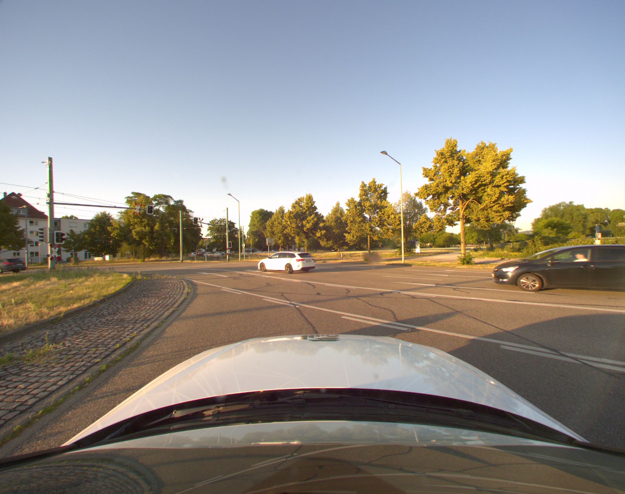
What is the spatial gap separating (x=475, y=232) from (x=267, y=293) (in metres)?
50.3

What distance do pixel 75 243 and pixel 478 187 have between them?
182 ft

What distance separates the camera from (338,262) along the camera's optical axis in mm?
27236

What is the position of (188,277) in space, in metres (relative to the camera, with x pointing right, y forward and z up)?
(-7.62, 13.84, -1.88)

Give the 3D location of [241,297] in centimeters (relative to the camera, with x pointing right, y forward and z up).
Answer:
(-237, 742, -164)

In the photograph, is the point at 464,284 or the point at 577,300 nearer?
the point at 577,300

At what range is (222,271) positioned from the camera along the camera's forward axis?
59.2ft

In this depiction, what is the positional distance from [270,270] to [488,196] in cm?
1595

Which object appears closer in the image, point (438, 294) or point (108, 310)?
point (108, 310)

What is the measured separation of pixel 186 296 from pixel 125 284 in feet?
13.0

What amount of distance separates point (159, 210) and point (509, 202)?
189 feet

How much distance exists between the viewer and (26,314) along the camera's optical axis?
198 inches

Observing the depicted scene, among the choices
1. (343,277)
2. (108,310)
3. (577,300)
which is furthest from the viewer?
(343,277)

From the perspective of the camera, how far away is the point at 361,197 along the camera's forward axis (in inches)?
1012

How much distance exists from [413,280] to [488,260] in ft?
50.9

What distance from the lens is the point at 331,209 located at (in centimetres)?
4038

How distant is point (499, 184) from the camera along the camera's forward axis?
650 inches

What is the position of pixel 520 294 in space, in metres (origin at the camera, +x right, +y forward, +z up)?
(6.55, 7.53, -1.56)

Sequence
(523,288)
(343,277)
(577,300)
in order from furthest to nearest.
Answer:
(343,277), (523,288), (577,300)

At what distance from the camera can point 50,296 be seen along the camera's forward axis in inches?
294

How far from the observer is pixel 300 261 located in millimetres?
14825

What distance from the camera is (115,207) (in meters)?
21.9
